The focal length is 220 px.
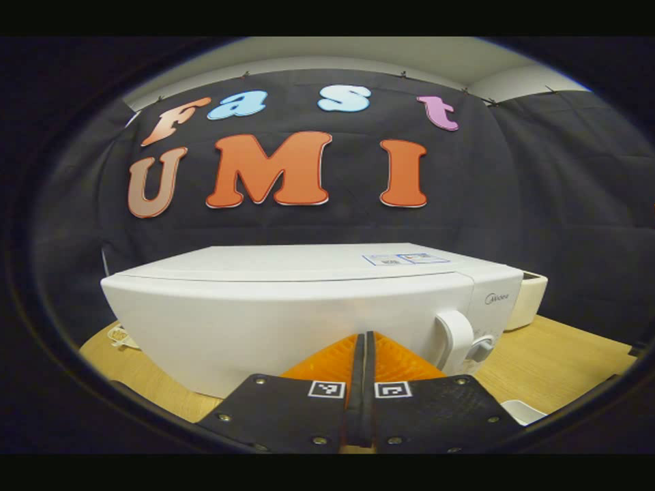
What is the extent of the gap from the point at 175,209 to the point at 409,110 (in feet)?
2.956

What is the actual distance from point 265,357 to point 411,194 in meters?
0.626

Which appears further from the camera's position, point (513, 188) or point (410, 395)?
point (513, 188)

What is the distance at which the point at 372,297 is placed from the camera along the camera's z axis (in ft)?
0.435

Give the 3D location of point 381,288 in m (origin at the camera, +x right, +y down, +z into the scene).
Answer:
(0.035, 0.032, 0.135)

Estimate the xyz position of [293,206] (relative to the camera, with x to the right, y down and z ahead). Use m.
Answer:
(-0.099, -0.123, 0.605)

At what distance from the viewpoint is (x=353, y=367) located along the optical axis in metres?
0.095

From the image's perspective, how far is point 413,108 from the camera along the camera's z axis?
0.614 m

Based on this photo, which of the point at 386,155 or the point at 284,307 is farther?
the point at 386,155

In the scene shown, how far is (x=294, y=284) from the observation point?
0.471 feet

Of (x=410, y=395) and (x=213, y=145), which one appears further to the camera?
(x=213, y=145)

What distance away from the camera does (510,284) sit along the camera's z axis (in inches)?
5.77

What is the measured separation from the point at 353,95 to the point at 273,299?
816mm

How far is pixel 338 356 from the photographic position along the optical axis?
0.358ft

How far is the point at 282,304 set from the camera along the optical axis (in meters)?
0.129

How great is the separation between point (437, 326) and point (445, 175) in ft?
2.195

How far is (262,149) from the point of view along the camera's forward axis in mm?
586

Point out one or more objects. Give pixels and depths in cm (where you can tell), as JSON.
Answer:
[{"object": "round knob", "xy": [481, 349]}, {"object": "white microwave", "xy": [299, 307], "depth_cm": 13.0}]
